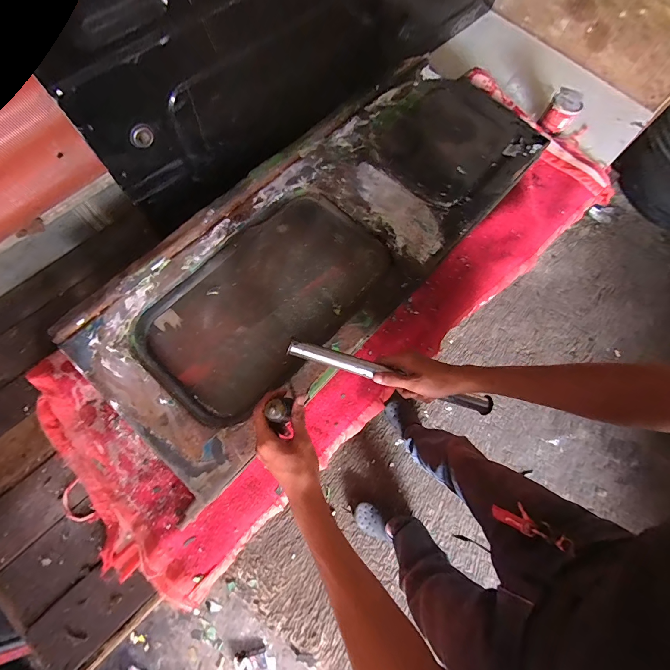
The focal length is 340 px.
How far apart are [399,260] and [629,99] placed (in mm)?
829

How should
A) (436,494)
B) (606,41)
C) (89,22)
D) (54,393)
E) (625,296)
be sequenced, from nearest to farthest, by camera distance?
1. (89,22)
2. (54,393)
3. (606,41)
4. (436,494)
5. (625,296)

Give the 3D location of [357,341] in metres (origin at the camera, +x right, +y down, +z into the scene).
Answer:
(0.040, 0.012, 0.597)

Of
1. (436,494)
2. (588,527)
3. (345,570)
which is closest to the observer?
(345,570)

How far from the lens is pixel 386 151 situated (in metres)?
0.727

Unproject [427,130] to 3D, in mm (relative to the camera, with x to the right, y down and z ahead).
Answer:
(204, -450, 743)

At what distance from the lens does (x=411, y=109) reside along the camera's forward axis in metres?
0.767

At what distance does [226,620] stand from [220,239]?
4.066 feet

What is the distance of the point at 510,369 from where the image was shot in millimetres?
464

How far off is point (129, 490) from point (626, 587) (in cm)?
66.7

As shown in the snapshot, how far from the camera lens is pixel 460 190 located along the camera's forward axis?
703mm

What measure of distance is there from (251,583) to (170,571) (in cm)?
71.4

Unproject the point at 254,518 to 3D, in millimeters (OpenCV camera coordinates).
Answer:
(-136, 309, 569)

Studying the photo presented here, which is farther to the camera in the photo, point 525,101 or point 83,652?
point 525,101

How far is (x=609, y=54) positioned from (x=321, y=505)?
1270 millimetres

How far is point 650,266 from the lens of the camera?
1.506 meters

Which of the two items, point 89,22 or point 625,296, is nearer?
point 89,22

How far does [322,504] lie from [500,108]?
0.912 m

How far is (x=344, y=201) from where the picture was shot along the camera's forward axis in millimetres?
672

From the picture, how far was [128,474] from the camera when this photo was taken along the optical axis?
56.4 cm

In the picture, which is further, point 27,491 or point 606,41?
point 606,41

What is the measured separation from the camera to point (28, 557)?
0.538 metres

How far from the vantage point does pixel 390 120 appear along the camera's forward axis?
0.760 meters
